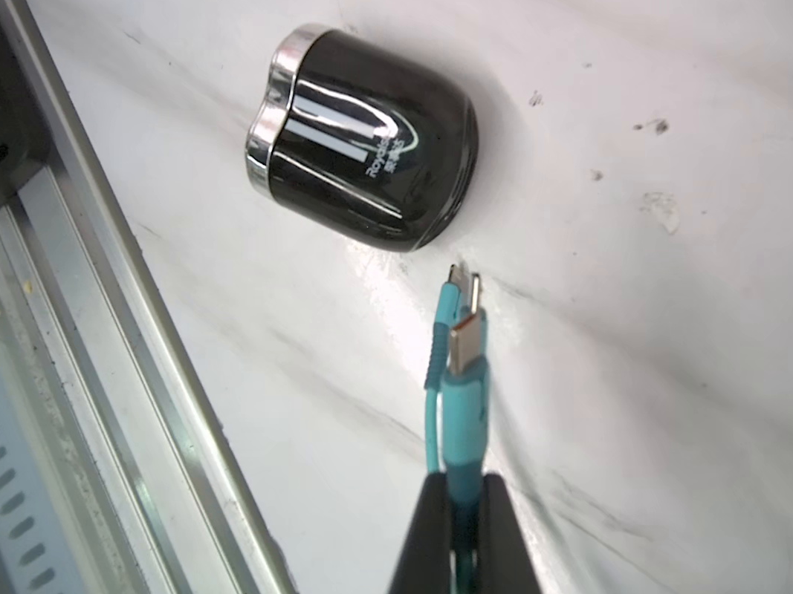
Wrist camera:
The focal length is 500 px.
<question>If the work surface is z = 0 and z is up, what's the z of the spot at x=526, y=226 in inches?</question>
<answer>Around 0 inches.</answer>
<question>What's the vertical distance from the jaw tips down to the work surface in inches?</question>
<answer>Around 3 inches.</answer>
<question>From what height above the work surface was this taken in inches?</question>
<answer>Around 6 inches.</answer>
